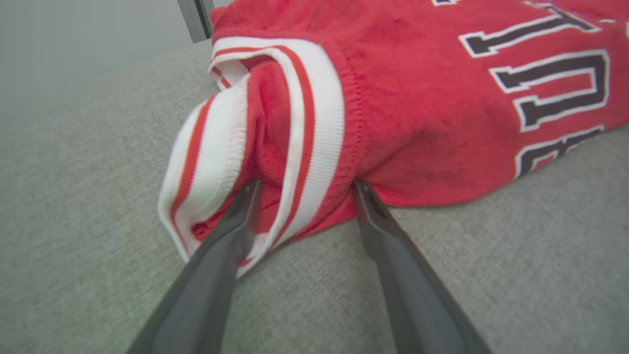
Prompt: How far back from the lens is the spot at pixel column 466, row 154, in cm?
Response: 9.3 cm.

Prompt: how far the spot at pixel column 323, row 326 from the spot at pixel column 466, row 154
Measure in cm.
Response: 8.2 cm.

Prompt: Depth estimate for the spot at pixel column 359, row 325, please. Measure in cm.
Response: 7.8 cm.

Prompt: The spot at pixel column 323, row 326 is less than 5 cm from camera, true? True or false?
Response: False.

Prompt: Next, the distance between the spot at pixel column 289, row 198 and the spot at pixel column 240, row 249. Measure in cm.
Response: 2.3 cm.

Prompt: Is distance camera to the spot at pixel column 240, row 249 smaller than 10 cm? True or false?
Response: True.

